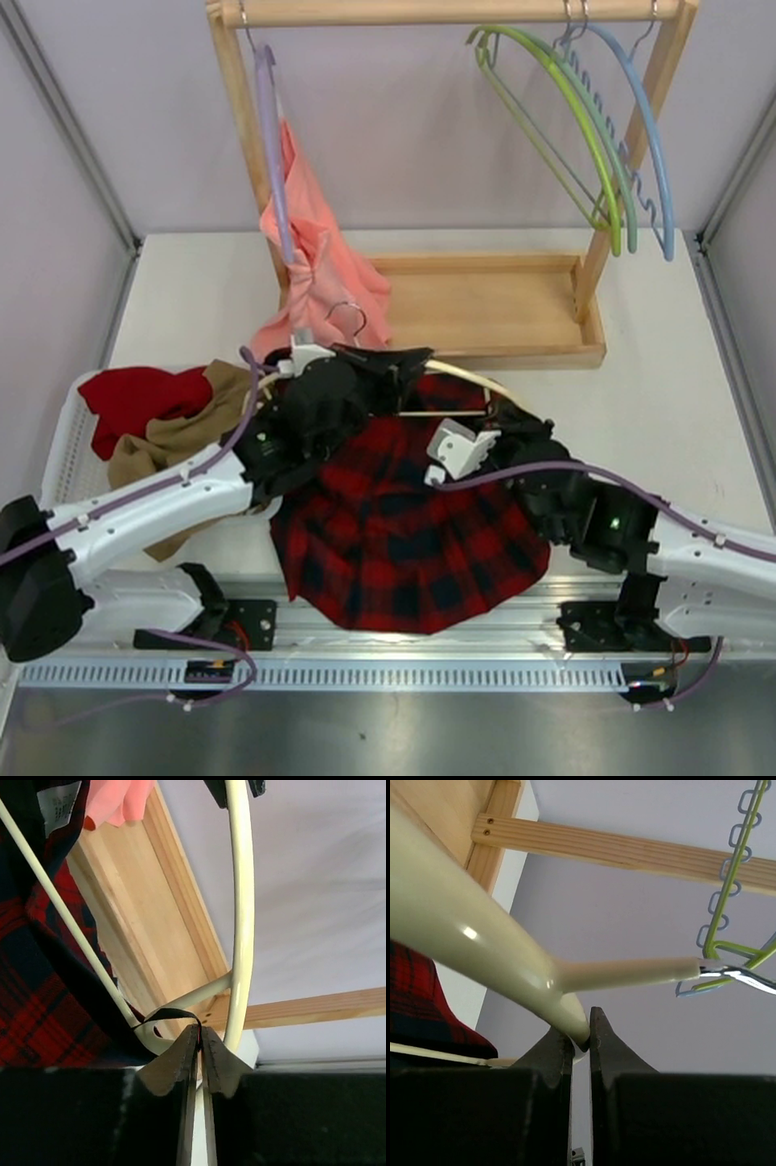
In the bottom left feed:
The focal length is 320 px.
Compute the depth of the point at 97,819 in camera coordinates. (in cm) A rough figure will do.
39 cm
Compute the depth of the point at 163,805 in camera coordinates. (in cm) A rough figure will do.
51 cm
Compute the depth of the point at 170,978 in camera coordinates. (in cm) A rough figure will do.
52 cm
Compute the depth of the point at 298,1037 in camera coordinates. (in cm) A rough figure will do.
78 cm
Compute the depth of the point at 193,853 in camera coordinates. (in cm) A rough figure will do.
65 cm
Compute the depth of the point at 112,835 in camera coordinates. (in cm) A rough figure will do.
46 cm
